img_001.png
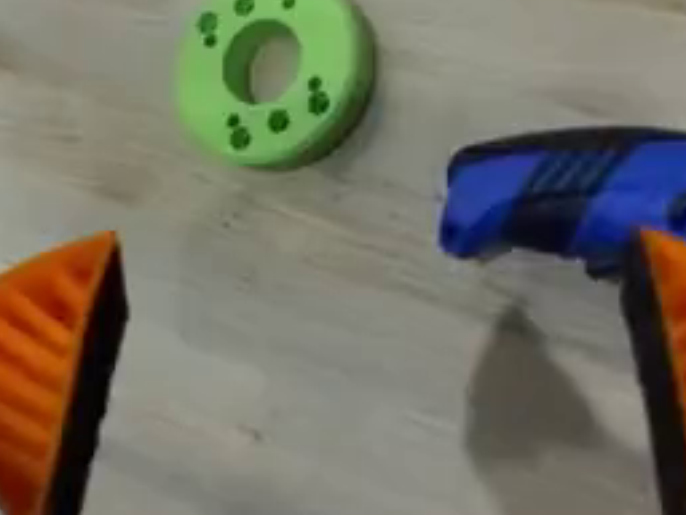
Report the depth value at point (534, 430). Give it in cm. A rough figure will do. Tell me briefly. I'd say 38 cm.
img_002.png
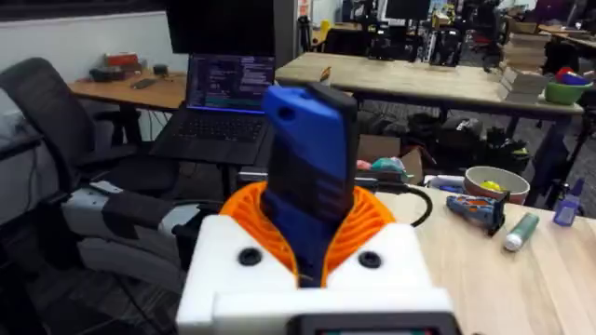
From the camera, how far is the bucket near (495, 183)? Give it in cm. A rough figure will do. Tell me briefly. That's 91 cm.
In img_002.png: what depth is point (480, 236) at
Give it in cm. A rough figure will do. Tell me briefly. I'd say 70 cm.
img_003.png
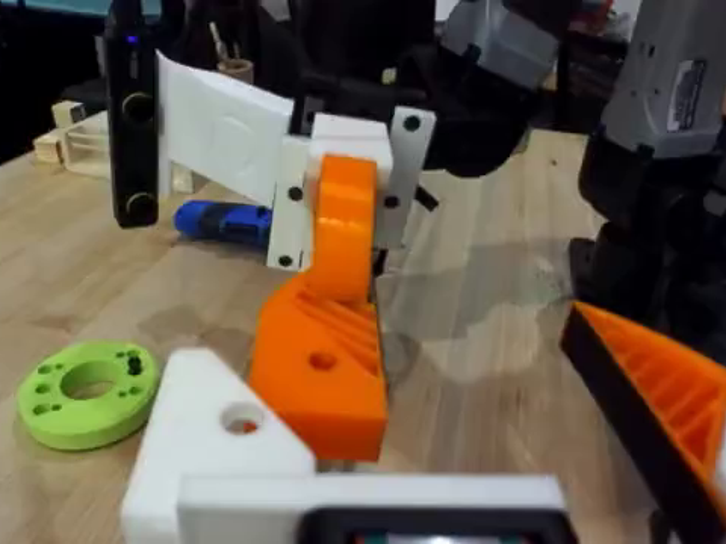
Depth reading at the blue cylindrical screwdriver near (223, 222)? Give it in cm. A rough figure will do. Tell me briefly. 53 cm, roughly.
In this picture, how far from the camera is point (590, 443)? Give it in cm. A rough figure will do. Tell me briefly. Close to 37 cm.
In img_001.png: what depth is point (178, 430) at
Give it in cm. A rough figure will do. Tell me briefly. The camera is 44 cm from point (178, 430).
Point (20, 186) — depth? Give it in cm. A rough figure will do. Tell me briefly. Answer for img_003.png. The depth is 63 cm.
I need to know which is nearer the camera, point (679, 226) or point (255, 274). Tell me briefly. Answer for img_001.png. Closer: point (679, 226)
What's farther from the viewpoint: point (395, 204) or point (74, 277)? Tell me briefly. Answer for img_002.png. Farther: point (74, 277)
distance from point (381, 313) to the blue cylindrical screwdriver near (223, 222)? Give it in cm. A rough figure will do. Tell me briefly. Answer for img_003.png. Around 18 cm, point to point.
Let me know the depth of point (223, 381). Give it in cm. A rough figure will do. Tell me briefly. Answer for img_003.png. 13 cm, roughly.
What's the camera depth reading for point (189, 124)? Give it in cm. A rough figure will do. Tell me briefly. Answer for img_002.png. That's 111 cm.
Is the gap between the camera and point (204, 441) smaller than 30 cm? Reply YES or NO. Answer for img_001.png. NO
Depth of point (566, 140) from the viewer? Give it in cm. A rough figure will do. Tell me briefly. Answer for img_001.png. The depth is 35 cm.
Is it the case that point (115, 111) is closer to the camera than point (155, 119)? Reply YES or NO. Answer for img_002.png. YES
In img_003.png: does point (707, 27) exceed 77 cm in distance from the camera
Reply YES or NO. NO
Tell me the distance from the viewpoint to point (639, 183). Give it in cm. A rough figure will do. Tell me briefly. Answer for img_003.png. The depth is 40 cm.
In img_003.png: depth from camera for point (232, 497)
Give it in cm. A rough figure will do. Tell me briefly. It's roughly 10 cm from the lens.
